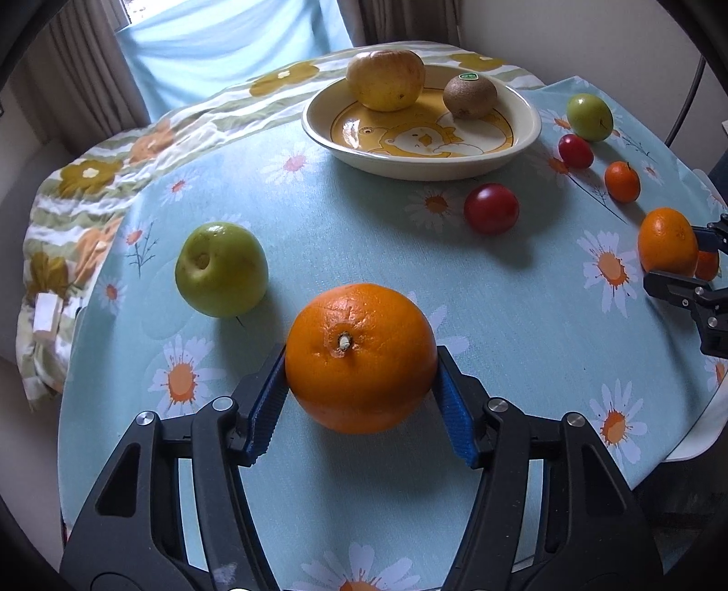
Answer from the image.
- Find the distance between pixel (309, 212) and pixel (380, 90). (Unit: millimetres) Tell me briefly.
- About 125 millimetres, straight-line.
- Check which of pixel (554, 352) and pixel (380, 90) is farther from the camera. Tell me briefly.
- Pixel (380, 90) is deeper.
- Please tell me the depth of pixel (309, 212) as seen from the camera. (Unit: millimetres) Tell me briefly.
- Approximately 187 millimetres.
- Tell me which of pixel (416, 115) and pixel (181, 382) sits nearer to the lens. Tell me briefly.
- Should be pixel (181, 382).
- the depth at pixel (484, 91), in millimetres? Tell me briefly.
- Close to 179 millimetres.
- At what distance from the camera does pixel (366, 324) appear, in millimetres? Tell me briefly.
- Approximately 91 millimetres.
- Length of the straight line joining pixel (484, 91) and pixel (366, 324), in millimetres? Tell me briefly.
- About 230 millimetres apart.
